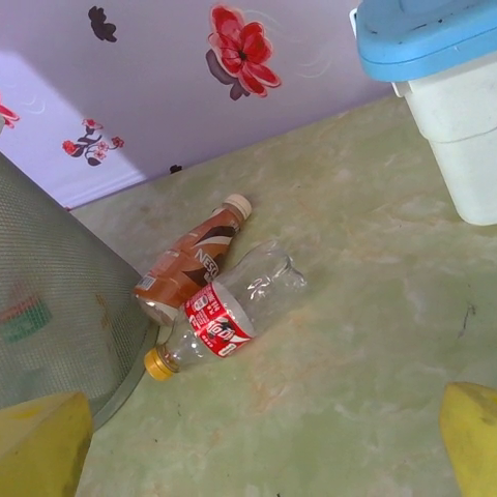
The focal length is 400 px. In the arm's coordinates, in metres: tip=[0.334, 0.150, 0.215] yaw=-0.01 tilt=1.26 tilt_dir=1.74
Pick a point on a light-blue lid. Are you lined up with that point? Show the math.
Light-blue lid: at (409, 38)
Going straight down, the gripper lands: below the image
Gap right in the image ≈ 0.076 m
Gap up in the image ≈ 0.164 m
Image right, in the arm's axes = (cos(yaw), sin(yaw)) = (cos(-0.01), sin(-0.01)) = (1.000, -0.010)
Image up, in the arm's axes = (-sin(yaw), cos(yaw)) = (0.010, 1.000)
Move = gap right * image right + gap up * image up = 0.076 * (1.000, -0.010) + 0.164 * (0.010, 1.000) = (0.078, 0.163) m
Goal = tip + move = (0.334, 0.150) + (0.078, 0.163) = (0.412, 0.313) m
Length of the move = sqrt(0.078^2 + 0.163^2) = 0.181 m
Lined up (within 0.02 m)? 0.181 >= 0.02, so no
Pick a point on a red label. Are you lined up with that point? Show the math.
Red label: at (210, 321)
Going straight down, the gripper lands: below the image
Gap right in the image ≈ -0.127 m
Gap up in the image ≈ 0.152 m
Image right, in the arm's axes = (cos(yaw), sin(yaw)) = (cos(-0.01), sin(-0.01)) = (1.000, -0.010)
Image up, in the arm's axes = (-sin(yaw), cos(yaw)) = (0.010, 1.000)
Move = gap right * image right + gap up * image up = -0.127 * (1.000, -0.010) + 0.152 * (0.010, 1.000) = (-0.125, 0.153) m
Goal = tip + move = (0.334, 0.150) + (-0.125, 0.153) = (0.209, 0.303) m
Length of the move = sqrt((-0.125)^2 + 0.153^2) = 0.198 m
Lined up (within 0.02 m)? 0.198 >= 0.02, so no
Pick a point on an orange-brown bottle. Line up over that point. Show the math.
Orange-brown bottle: at (189, 264)
Going straight down, the gripper lands: below the image
Gap right in the image ≈ -0.161 m
Gap up in the image ≈ 0.233 m
Image right, in the arm's axes = (cos(yaw), sin(yaw)) = (cos(-0.01), sin(-0.01)) = (1.000, -0.010)
Image up, in the arm's axes = (-sin(yaw), cos(yaw)) = (0.010, 1.000)
Move = gap right * image right + gap up * image up = -0.161 * (1.000, -0.010) + 0.233 * (0.010, 1.000) = (-0.159, 0.235) m
Goal = tip + move = (0.334, 0.150) + (-0.159, 0.235) = (0.175, 0.385) m
Length of the move = sqrt((-0.159)^2 + 0.235^2) = 0.284 m
Lined up before moving (within 0.02 m)? 0.284 >= 0.02, so no
